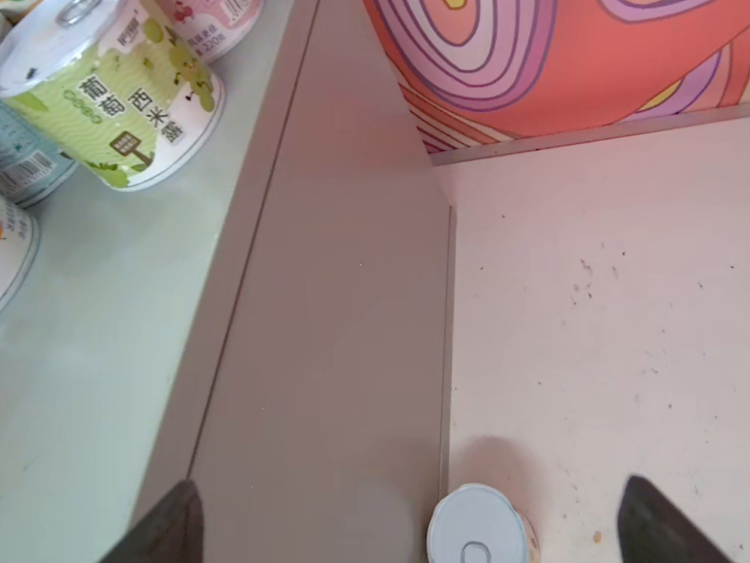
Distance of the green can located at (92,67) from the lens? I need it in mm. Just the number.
199
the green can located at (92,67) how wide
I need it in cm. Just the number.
9.3
